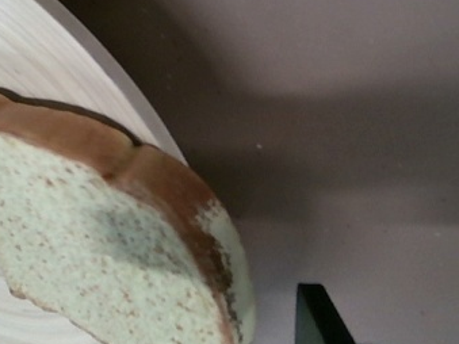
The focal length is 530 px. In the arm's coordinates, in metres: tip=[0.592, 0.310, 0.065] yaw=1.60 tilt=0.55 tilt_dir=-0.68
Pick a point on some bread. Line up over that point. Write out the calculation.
Bread: at (111, 239)
Where the gripper would land: (154, 280)
Gap right in the picture: about -0.016 m
Gap up in the picture: about 0.009 m
Picture right, in the arm's axes = (cos(yaw), sin(yaw)) = (cos(1.60), sin(1.60)) = (-0.029, 1.000)
Picture up, in the arm's axes = (-sin(yaw), cos(yaw)) = (-1.000, -0.029)
Move = gap right * picture right + gap up * picture up = -0.016 * (-0.029, 1.000) + 0.009 * (-1.000, -0.029) = (-0.009, -0.016) m
New position = tip + move = (0.592, 0.310) + (-0.009, -0.016) = (0.583, 0.294) m
Length of the move = sqrt((-0.009)^2 + (-0.016)^2) = 0.018 m
Lined up already (within 0.02 m)? 0.018 < 0.02, so yes
